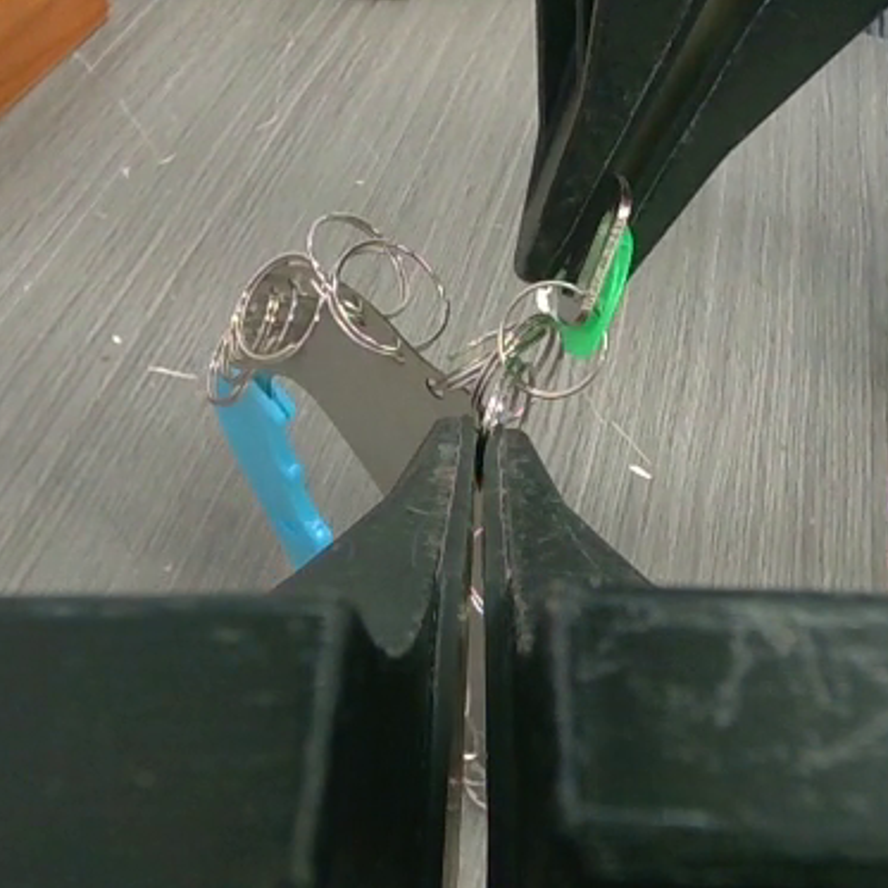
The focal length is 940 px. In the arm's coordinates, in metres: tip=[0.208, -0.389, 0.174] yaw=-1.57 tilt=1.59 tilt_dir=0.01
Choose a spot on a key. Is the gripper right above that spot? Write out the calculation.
Key: pixel (596, 289)
Spot straight below the gripper: (397, 747)
Offset right in the image ≈ 0.015 m
Offset up in the image ≈ 0.015 m
Image right, in the arm's axes = (cos(yaw), sin(yaw)) = (cos(-1.57), sin(-1.57)) = (0.001, -1.000)
Image up, in the arm's axes = (-sin(yaw), cos(yaw)) = (1.000, 0.001)
Move = offset right × image right + offset up × image up = 0.015 × (0.001, -1.000) + 0.015 × (1.000, 0.001) = (0.015, -0.015) m
New position = tip + move = (0.208, -0.389) + (0.015, -0.015) = (0.223, -0.404) m
Distance to move = √(0.015² + (-0.015)²) = 0.021 m
Lined up (within 0.02 m)? 0.021 ≥ 0.02, so no
